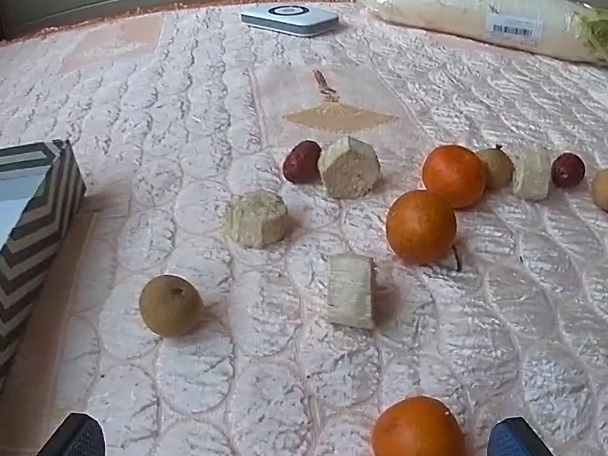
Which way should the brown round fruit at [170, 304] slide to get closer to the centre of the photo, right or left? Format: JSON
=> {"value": "right"}
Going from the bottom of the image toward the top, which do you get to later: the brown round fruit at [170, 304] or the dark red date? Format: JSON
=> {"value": "the dark red date"}
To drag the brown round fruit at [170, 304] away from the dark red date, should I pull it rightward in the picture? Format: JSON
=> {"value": "no"}
